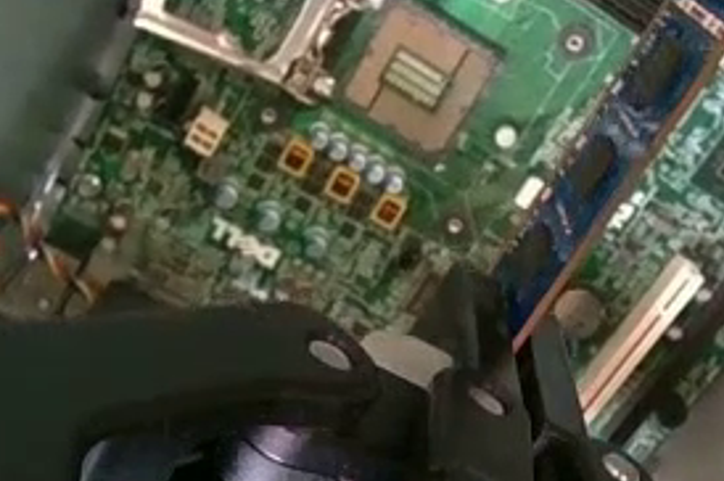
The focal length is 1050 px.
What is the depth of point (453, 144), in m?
0.36
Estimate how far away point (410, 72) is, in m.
0.35
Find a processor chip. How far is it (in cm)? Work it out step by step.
Pixel: (416, 80)
Edges: (369, 46), (468, 107)
Apparent size = √((468 - 369)² + (107 - 46)²) = 116 px
Real size ≈ 3.8 cm
Distance = focal length × real size / apparent size = 1050 × 3.8 / 116 = 34.4 cm
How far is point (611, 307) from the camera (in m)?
0.39
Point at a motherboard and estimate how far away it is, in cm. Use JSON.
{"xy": [506, 9], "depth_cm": 33.9}
